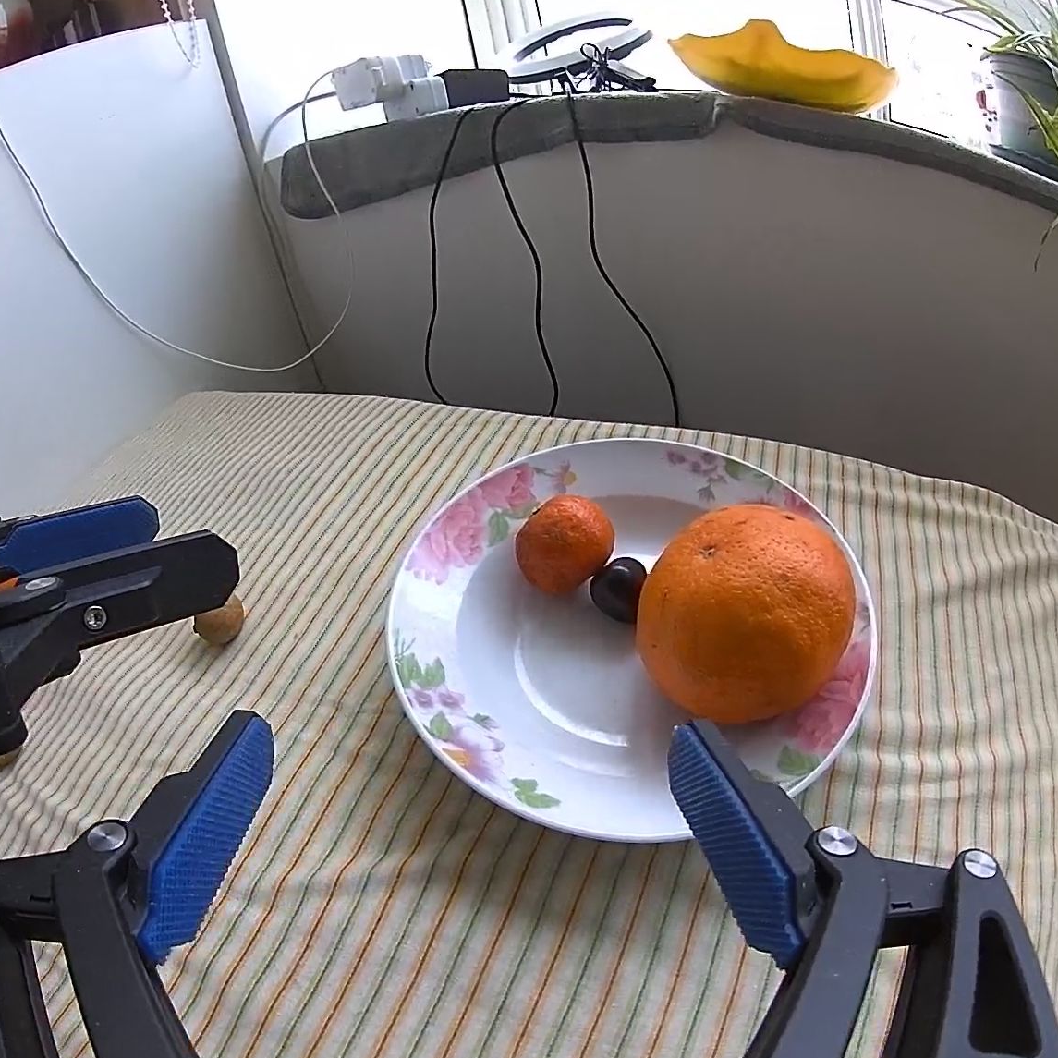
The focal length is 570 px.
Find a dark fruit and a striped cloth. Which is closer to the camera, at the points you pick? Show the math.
Dark fruit: at (619, 579), depth ≈ 20.4 cm
Striped cloth: at (419, 984), depth ≈ 13.6 cm
Comparison: 13.6 < 20.4
Closer to the camera: striped cloth
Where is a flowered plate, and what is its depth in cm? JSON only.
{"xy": [532, 696], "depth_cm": 19.9}
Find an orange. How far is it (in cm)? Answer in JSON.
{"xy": [747, 600], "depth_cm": 13.9}
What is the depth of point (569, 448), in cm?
25.1
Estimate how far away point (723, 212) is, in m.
0.320
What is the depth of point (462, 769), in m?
0.156
